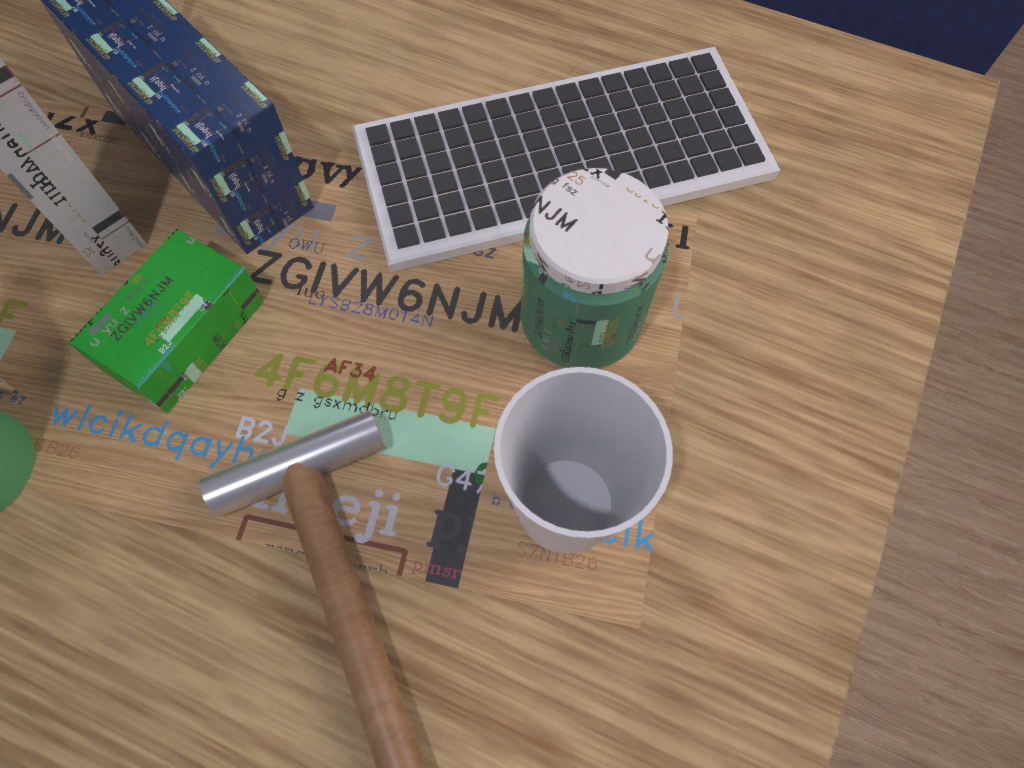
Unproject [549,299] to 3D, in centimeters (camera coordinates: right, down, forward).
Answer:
(2.2, -4.9, 43.6)

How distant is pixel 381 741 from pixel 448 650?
6.3cm

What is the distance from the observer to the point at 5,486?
18.17 inches

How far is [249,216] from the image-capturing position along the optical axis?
1.702 feet

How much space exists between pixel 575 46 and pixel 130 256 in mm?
391

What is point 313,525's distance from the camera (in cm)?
44.3

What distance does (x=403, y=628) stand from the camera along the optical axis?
1.463 feet

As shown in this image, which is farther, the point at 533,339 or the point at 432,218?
the point at 432,218

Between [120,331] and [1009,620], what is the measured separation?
152.3 centimetres

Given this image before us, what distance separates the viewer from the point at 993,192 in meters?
1.731

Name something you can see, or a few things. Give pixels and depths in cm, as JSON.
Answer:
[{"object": "hammer", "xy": [330, 567], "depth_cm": 43.4}, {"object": "box", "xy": [170, 320], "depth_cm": 47.4}]

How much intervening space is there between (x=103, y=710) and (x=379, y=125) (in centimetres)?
43.0

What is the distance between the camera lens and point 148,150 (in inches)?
22.92

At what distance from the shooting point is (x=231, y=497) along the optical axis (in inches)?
17.79

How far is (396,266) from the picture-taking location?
534 millimetres

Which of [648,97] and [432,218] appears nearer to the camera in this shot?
[432,218]

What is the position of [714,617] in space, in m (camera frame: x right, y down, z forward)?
(0.121, 0.140, 0.450)

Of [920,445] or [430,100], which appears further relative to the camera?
[920,445]
